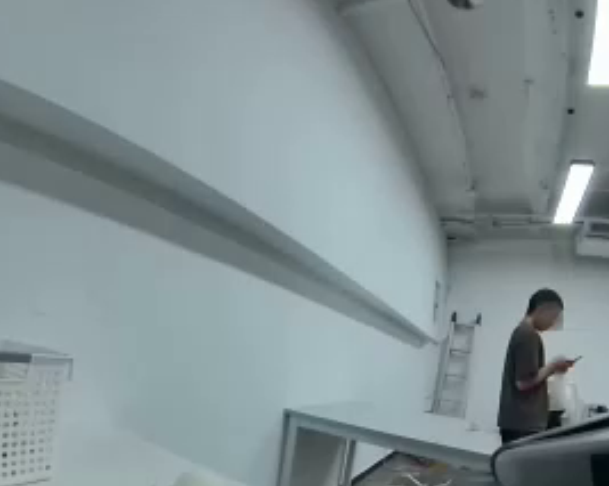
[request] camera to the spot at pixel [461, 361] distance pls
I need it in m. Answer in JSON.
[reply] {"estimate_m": 4.53}
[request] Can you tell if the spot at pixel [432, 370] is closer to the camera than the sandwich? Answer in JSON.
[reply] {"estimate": null}
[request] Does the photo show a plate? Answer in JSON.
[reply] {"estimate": false}
